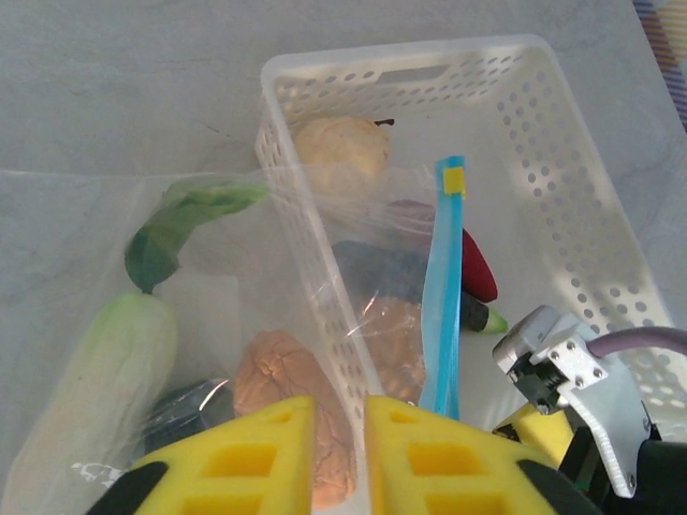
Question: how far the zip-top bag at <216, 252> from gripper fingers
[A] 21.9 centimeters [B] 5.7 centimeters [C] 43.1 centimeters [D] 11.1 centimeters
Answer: A

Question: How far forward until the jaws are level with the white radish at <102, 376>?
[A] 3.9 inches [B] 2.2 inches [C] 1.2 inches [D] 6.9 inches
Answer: A

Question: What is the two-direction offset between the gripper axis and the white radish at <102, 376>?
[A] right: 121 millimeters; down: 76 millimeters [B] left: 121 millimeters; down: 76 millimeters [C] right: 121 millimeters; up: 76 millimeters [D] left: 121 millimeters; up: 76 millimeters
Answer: B

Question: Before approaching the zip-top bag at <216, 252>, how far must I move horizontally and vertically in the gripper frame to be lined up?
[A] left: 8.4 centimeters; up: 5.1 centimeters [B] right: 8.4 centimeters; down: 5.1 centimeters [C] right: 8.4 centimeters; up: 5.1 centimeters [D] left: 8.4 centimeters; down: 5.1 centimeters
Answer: D

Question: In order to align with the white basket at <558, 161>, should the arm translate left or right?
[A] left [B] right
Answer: B

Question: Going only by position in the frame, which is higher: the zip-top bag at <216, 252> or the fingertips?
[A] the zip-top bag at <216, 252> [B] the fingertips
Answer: A

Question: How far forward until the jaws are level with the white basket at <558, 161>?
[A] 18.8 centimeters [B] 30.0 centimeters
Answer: B

